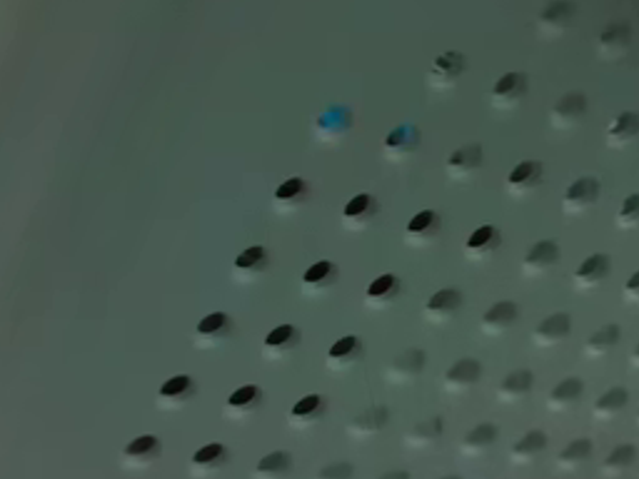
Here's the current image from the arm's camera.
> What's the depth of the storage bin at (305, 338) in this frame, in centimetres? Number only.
19.0
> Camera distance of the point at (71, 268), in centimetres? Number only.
16.9
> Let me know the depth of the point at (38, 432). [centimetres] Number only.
18.2
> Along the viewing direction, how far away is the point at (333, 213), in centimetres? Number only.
18.0
